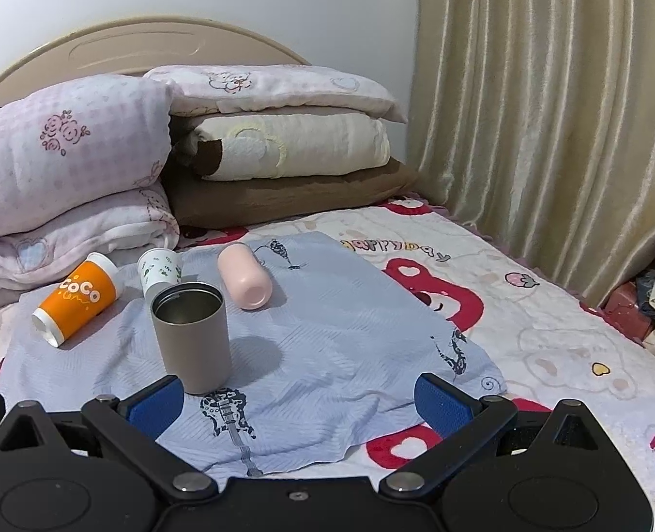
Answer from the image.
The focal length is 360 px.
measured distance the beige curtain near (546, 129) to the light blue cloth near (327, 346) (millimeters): 899
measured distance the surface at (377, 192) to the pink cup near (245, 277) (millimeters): 547
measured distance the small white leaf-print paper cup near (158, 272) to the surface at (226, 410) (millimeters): 233
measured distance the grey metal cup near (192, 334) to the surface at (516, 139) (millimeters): 1105
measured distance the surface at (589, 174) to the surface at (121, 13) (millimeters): 1393
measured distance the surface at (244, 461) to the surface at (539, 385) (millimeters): 394
